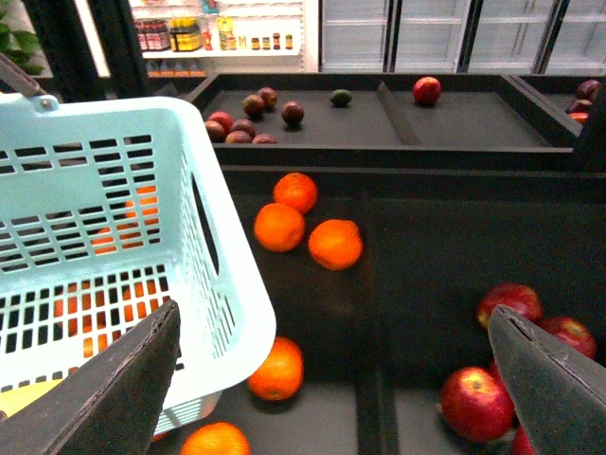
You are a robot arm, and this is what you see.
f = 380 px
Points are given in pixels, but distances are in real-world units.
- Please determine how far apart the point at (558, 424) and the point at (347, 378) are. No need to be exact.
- About 18 inches.
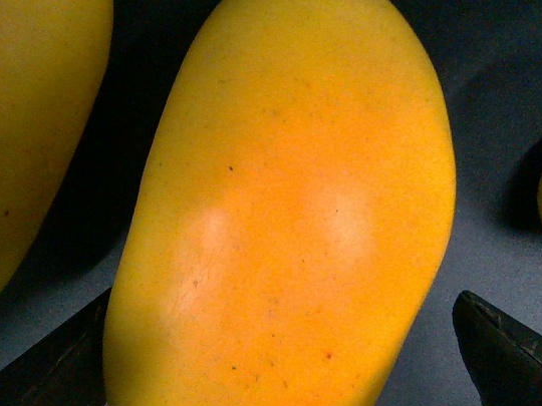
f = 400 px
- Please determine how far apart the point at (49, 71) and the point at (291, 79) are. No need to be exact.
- About 2 inches.
